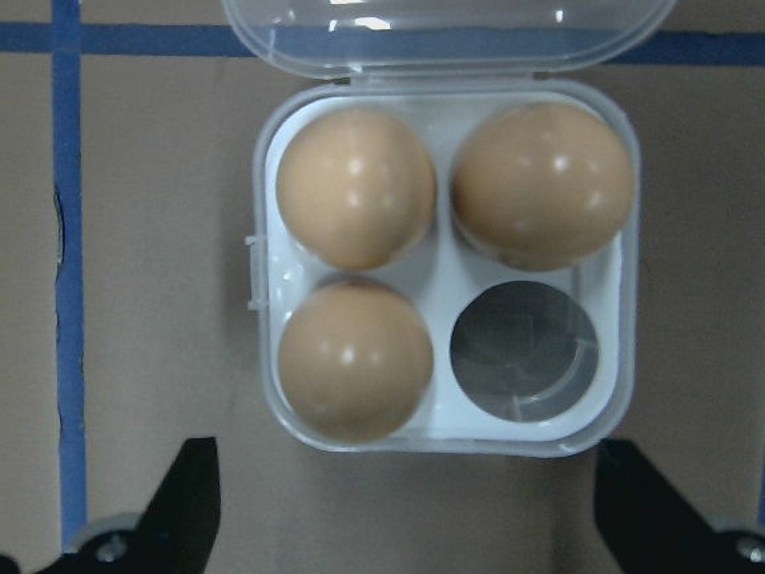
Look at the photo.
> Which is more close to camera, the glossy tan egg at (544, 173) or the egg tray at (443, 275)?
glossy tan egg
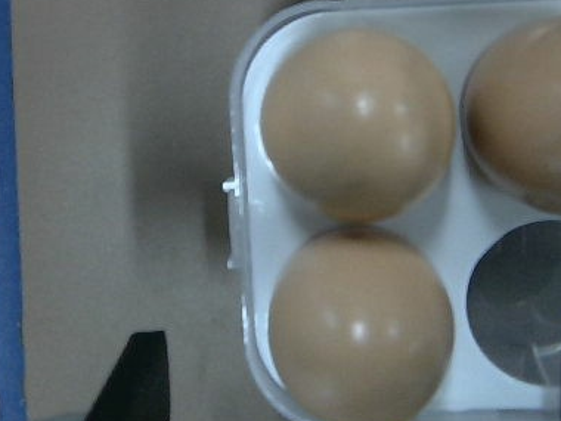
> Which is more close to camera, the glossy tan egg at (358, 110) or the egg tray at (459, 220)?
glossy tan egg
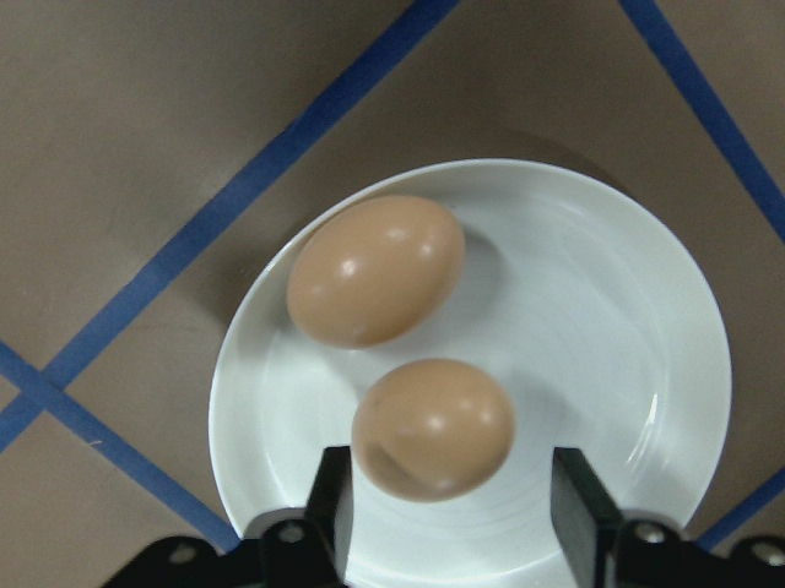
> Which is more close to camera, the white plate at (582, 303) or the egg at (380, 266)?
egg
